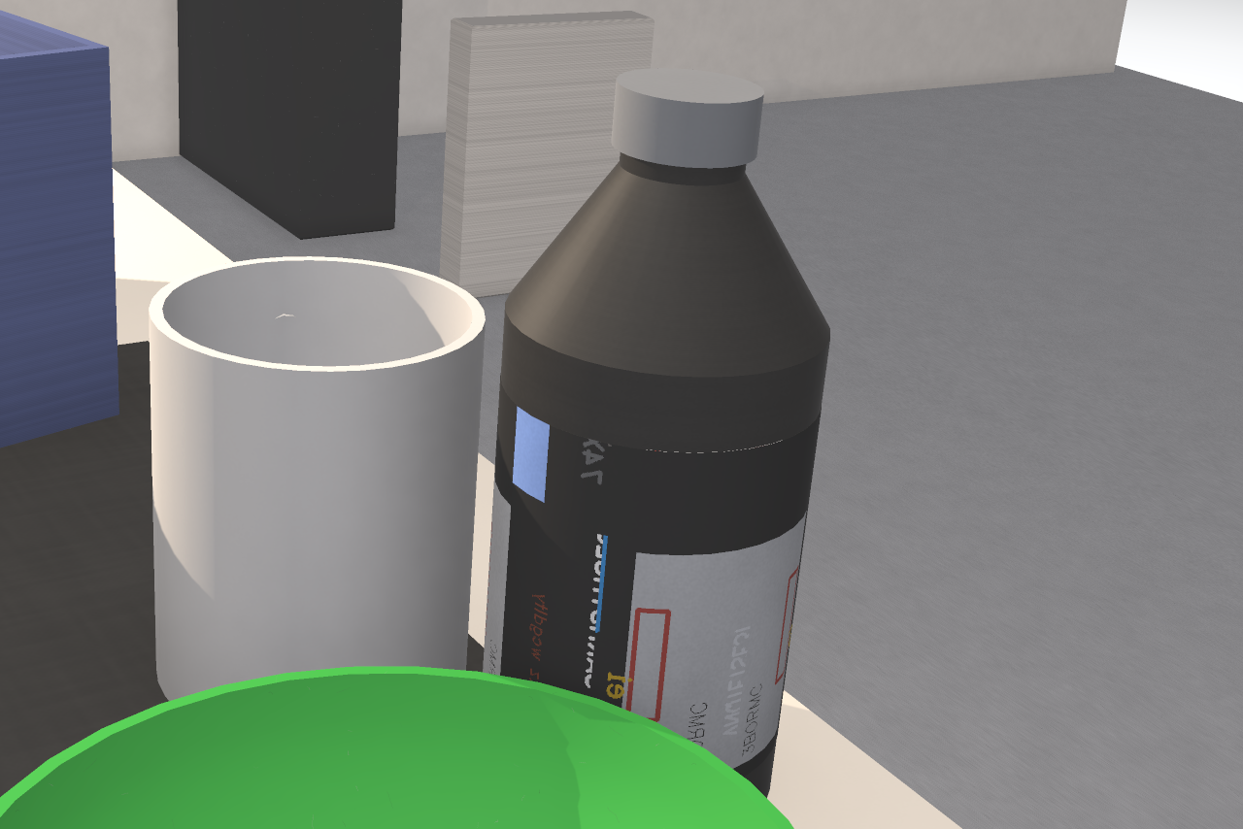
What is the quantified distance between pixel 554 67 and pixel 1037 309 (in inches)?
40.32

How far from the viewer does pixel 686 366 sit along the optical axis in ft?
1.170

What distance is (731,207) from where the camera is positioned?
14.40 inches

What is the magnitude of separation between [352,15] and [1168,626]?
1861mm

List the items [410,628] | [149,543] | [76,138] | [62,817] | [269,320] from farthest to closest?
[76,138]
[149,543]
[269,320]
[410,628]
[62,817]

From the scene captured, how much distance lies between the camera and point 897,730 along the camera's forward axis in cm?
203.5

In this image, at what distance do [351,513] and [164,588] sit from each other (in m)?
0.057

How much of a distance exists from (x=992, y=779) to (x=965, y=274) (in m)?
1.788

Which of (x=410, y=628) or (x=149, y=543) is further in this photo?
(x=149, y=543)

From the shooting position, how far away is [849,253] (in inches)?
143.99

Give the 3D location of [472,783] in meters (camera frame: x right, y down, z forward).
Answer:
(-0.031, 0.078, 0.384)

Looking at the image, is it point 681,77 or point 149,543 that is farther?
point 149,543

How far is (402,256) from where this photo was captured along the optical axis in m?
3.414

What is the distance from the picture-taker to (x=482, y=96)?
121.35 inches

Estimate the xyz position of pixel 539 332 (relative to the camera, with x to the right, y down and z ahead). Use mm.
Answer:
(-17, -17, 368)

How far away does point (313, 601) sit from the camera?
41.3cm

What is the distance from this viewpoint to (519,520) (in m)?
0.384
